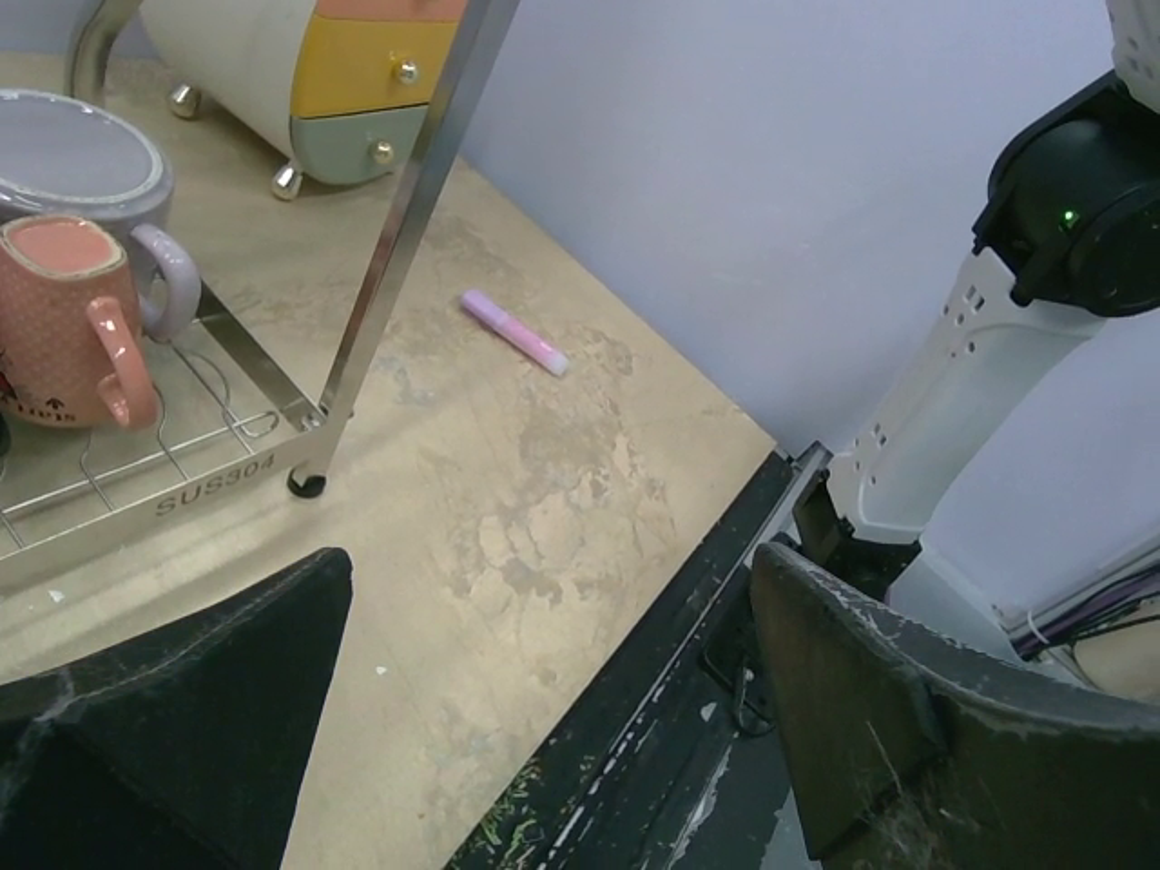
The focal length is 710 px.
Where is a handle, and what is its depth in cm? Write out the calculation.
Position in the image: (127, 394)
Edge pixels: (91, 302), (141, 426)
Size in the image = √((141 - 91)² + (426 - 302)²) = 134 px
True size ≈ 6.1 cm
Depth = focal length × true size / size in the image = 710 × 6.1 / 134 = 32.3 cm
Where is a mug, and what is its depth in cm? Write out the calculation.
Position in the image: (75, 370)
Edge pixels: (78, 218), (78, 425)
Size in the image = 425 - 218 = 207 px
True size ≈ 10.1 cm
Depth = focal length × true size / size in the image = 710 × 10.1 / 207 = 34.6 cm
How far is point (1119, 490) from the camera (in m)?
0.681
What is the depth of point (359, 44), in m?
0.562
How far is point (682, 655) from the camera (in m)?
0.524
